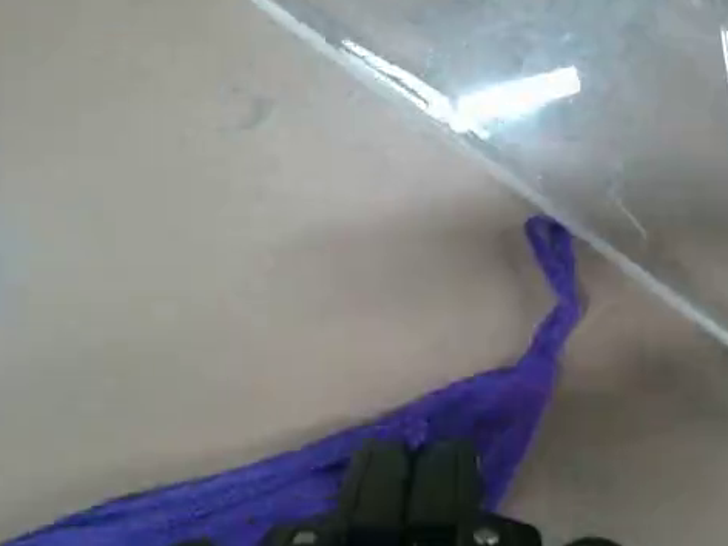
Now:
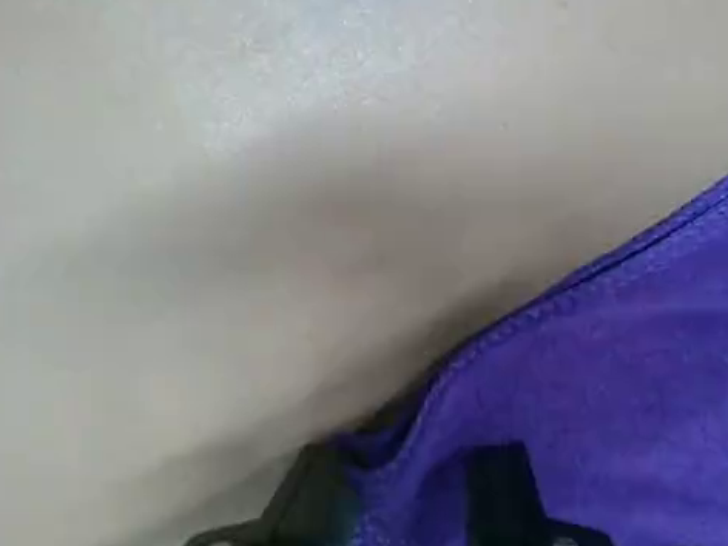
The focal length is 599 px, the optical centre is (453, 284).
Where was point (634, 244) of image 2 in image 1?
[144, 500]
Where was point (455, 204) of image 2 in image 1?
[29, 438]
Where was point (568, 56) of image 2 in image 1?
[107, 365]
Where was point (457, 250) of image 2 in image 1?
[28, 467]
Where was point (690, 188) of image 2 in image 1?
[189, 474]
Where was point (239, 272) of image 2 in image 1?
out of view
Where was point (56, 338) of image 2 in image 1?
out of view
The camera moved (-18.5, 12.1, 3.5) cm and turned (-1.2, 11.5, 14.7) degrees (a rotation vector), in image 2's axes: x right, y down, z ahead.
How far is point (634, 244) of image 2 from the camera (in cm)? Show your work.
Match in image 1: (144, 500)
Lens distortion: small
With the camera's turn undone = (144, 500) rotated by (1.2, -11.5, -14.7) degrees = (53, 608)
Parallax in x = 53 − 634 = -581 px
Pixels from centre = 53 − 453 = -400 px
Depth = (focal length × move right − pixels from centre × move ahead) ÷ parallax = (599 × (-18.5) − (-400) × 3.5) ÷ (-581) = (-11081.5 − (-1400)) ÷ (-581) = -9681.5 ÷ (-581) = 16.7 cm
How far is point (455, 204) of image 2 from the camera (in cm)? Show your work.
Match in image 1: (29, 438)
Lens distortion: small
With the camera's turn undone = (29, 438) rotated by (1.2, -11.5, -14.7) degrees = (-112, 588)
Parallax in x = -112 − 455 = -567 px
Pixels from centre = -112 − 453 = -565 px
Depth = (focal length × move right − pixels from centre × move ahead) ÷ parallax = (599 × (-18.5) − (-565) × 3.5) ÷ (-567) = (-11081.5 − (-1977.5)) ÷ (-567) = -9104 ÷ (-567) = 16.1 cm
